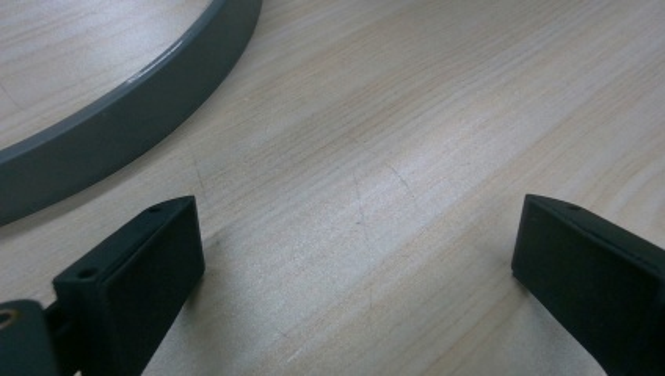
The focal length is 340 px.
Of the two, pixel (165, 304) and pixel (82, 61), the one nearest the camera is pixel (165, 304).
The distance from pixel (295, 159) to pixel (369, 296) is 5.1 centimetres.
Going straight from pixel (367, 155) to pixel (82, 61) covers 12.1 centimetres.
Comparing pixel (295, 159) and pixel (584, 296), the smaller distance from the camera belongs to pixel (584, 296).
